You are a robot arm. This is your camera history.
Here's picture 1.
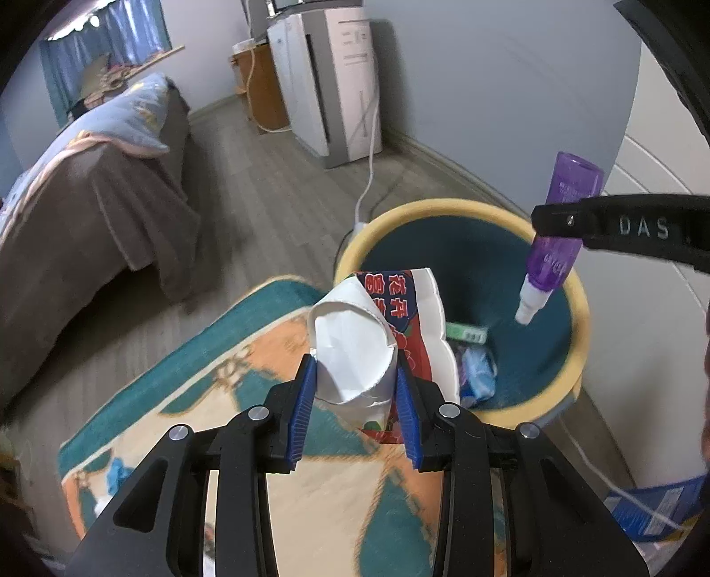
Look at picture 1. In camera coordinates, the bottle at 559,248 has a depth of 0.124 metres.
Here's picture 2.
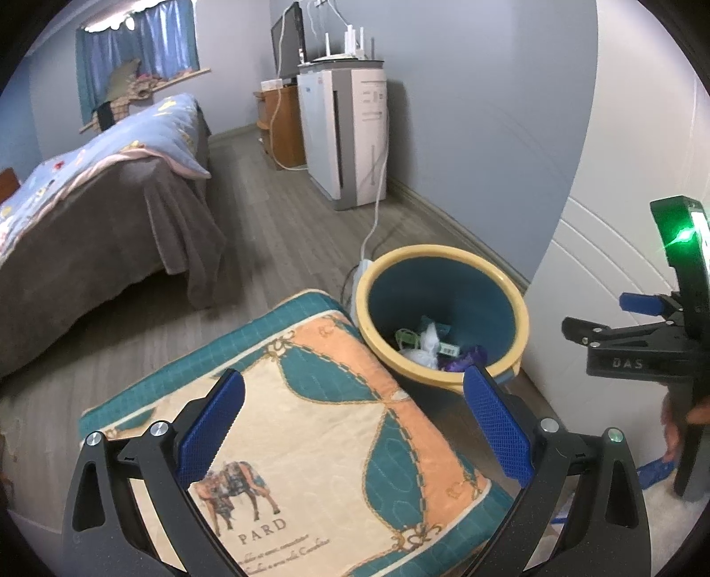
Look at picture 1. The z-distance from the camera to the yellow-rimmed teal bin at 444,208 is 0.300 metres.
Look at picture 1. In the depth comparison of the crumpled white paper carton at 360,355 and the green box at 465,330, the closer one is the crumpled white paper carton.
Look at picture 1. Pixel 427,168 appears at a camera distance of 0.793 metres.
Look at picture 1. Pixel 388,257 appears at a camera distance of 0.304 metres.
